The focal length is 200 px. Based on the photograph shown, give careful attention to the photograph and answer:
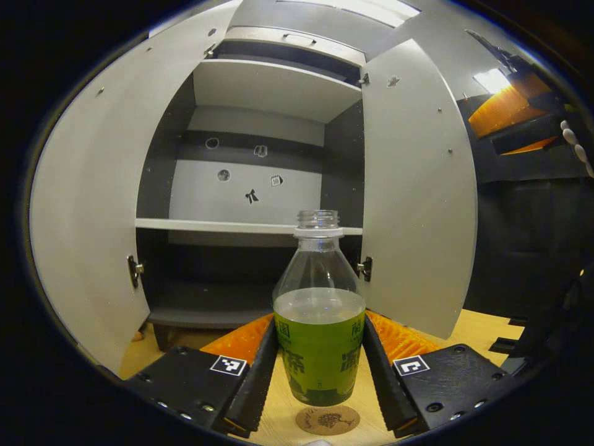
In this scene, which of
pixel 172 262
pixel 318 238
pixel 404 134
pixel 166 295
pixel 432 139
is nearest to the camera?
pixel 318 238

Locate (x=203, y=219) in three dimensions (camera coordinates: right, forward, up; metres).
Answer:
(-0.267, 0.518, 0.011)

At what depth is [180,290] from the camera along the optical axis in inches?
15.90

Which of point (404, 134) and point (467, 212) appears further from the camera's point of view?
point (404, 134)

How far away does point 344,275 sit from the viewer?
11.1cm

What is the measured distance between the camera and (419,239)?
0.872 ft

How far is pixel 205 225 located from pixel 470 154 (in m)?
0.410

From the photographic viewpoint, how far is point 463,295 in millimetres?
179

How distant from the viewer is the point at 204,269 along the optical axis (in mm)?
507

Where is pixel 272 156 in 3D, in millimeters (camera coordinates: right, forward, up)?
(-81, 584, 234)

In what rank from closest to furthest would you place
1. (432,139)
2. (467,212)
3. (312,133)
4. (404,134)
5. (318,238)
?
(318,238)
(467,212)
(432,139)
(404,134)
(312,133)

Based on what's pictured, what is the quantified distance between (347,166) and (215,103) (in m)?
0.487

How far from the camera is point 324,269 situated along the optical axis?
0.110 meters

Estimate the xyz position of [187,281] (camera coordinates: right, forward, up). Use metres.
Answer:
(-0.309, 0.467, -0.179)

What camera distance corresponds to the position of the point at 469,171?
18.5 cm

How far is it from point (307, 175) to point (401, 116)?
37.8 centimetres

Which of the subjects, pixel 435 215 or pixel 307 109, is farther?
pixel 307 109

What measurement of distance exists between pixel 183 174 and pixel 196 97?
283mm

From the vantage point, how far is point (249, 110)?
21.43 inches

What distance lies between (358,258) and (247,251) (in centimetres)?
31.0

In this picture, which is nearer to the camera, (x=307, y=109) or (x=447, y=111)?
(x=447, y=111)

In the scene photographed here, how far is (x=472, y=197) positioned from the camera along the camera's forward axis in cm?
18.2

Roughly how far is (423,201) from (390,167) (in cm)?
11.1
